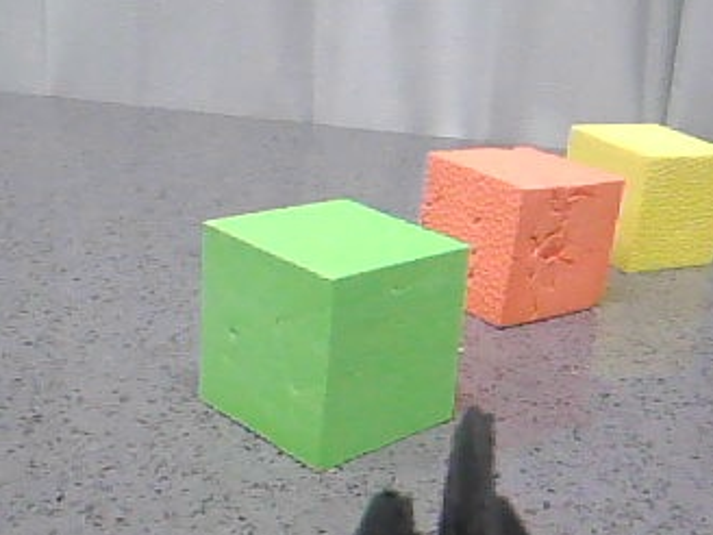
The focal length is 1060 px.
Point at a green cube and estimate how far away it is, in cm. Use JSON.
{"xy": [331, 312], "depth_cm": 29.9}
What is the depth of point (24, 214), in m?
0.508
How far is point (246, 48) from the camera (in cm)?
75.1
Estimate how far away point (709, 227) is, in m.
0.546
